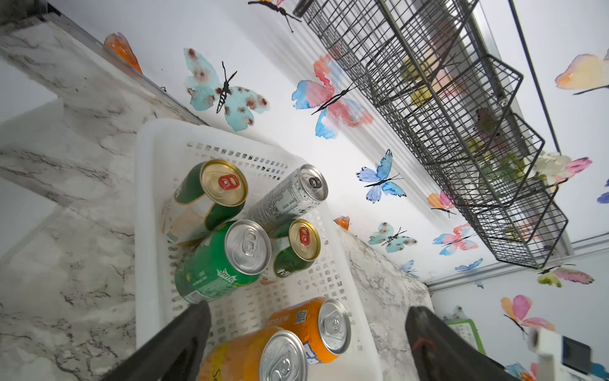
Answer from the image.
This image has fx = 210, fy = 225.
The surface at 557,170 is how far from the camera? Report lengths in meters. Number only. 0.318
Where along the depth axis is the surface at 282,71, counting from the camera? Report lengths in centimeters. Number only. 35.1
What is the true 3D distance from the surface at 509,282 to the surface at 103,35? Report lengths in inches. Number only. 44.3
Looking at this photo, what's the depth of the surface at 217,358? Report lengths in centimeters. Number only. 21.6
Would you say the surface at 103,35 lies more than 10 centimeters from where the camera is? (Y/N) Y
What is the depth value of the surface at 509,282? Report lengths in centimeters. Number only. 67.4
